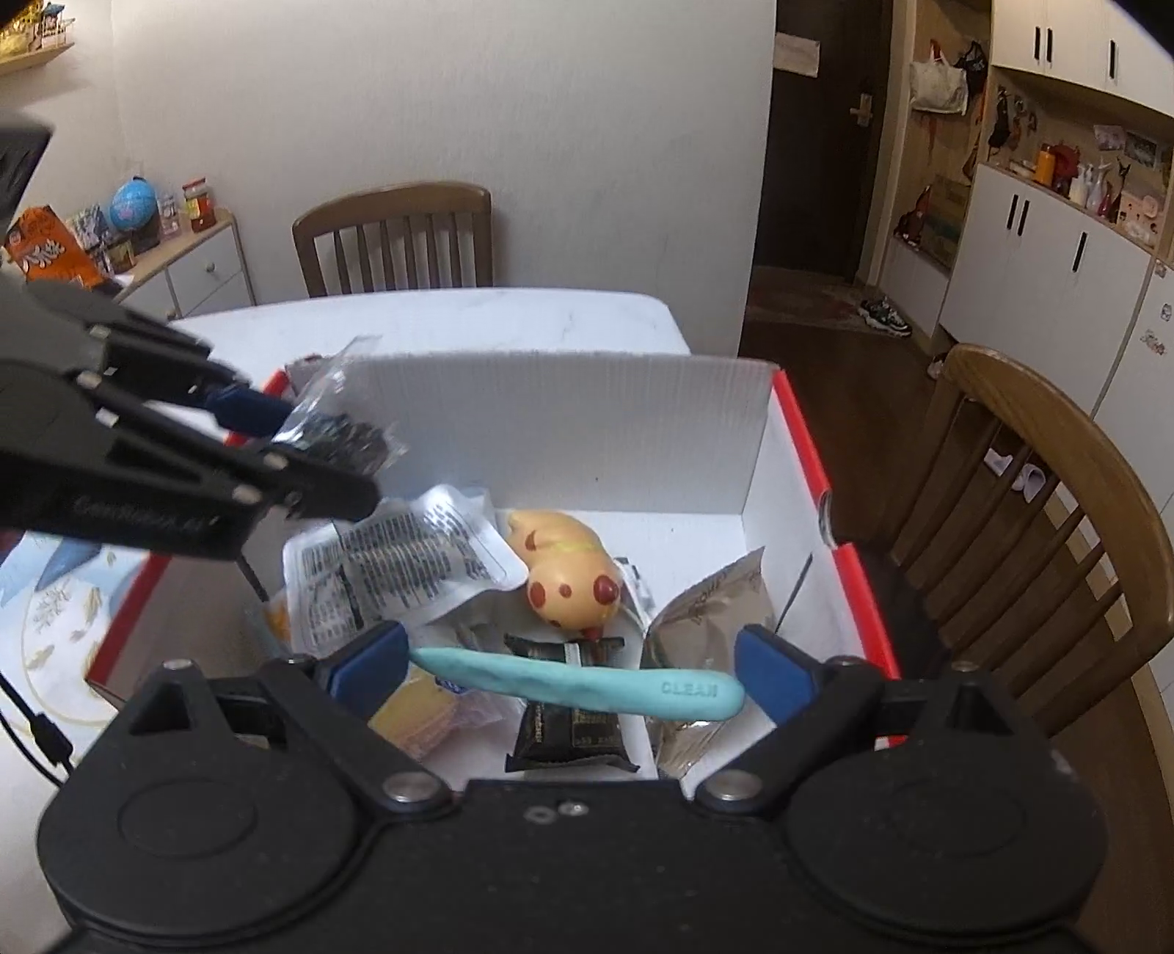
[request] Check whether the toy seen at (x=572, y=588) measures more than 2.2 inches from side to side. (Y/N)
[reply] N
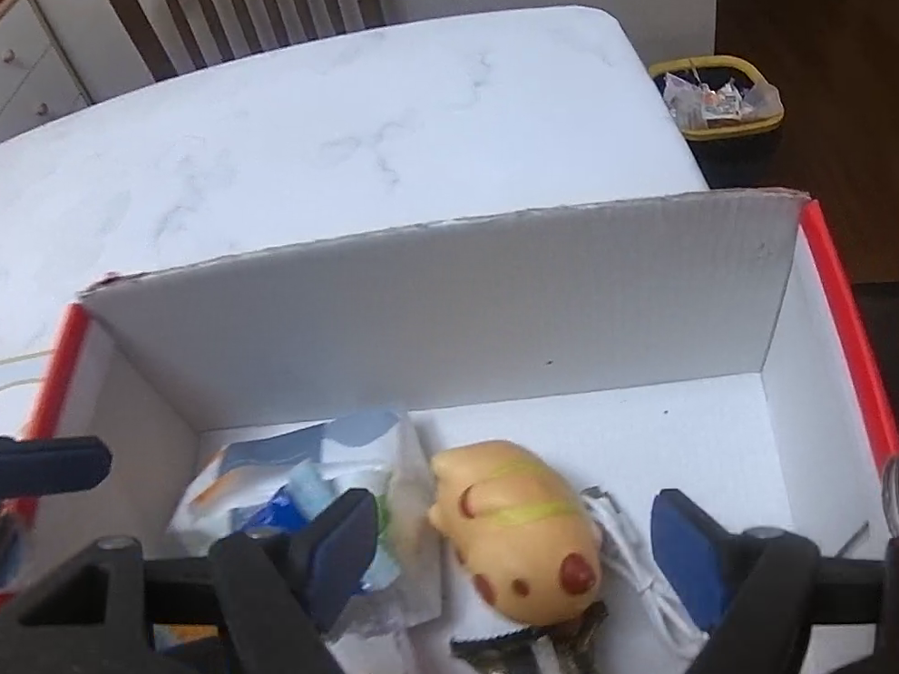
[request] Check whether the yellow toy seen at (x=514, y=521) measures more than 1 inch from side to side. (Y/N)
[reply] Y
